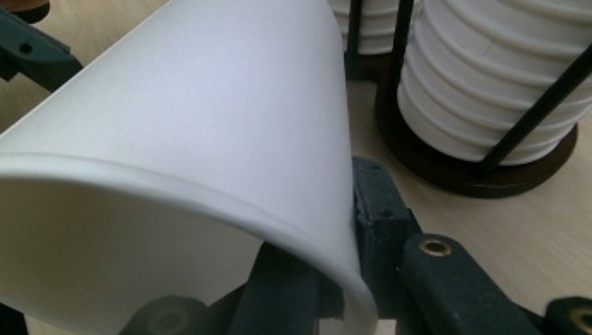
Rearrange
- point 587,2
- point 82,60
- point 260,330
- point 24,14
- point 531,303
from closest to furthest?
point 260,330, point 587,2, point 531,303, point 24,14, point 82,60

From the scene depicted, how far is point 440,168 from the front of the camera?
7.24 inches

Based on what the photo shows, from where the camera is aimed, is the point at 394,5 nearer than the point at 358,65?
Yes

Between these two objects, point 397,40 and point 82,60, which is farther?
point 82,60

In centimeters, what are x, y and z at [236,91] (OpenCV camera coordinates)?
(-1.0, -1.3, 6.4)

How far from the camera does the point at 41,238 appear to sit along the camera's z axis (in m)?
0.086

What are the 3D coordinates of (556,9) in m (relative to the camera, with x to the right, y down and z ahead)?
(0.080, -0.048, 0.109)

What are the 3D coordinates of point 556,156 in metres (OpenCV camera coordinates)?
(0.132, -0.006, 0.182)

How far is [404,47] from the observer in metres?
0.181

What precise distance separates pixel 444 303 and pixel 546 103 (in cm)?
11.3

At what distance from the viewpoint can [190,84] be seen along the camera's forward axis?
2.44 inches

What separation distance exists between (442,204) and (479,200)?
0.020 meters

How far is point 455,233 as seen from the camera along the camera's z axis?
0.580ft

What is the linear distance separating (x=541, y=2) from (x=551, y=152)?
100 mm

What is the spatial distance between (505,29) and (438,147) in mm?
68

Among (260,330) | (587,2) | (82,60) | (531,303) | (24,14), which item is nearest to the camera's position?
(260,330)

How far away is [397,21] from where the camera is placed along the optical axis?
0.173 metres

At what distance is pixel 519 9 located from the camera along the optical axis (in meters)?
0.116

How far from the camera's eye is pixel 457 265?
6.1 centimetres

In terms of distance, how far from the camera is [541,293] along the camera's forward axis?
16.0 cm

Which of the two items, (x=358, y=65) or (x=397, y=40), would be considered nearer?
(x=397, y=40)

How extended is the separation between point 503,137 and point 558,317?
0.124 meters
